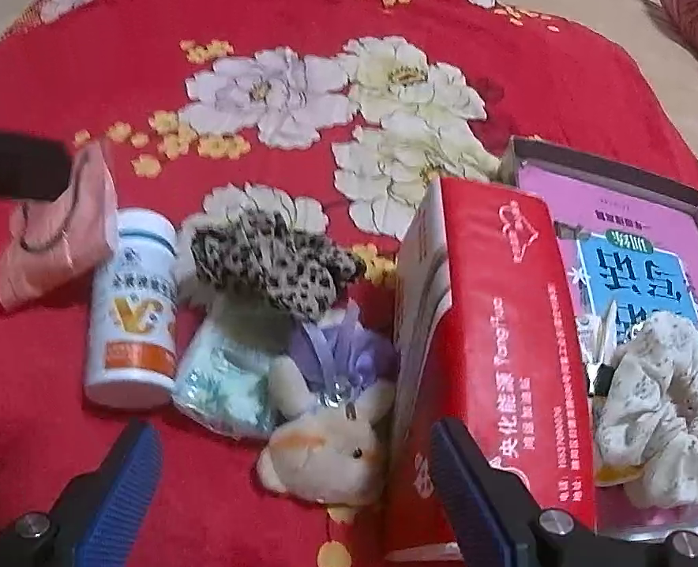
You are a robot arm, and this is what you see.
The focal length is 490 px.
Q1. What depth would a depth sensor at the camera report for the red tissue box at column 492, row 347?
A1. 19.0 cm

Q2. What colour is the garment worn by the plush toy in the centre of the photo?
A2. The garment is purple.

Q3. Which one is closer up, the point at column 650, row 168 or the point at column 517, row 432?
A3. the point at column 517, row 432

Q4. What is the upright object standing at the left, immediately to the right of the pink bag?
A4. It is a white plastic bottle with a lid.

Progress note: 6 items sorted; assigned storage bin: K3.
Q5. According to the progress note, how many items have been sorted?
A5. The note states that 6 items have been sorted.

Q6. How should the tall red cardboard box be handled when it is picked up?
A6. Grip its sides gently without crushing it.

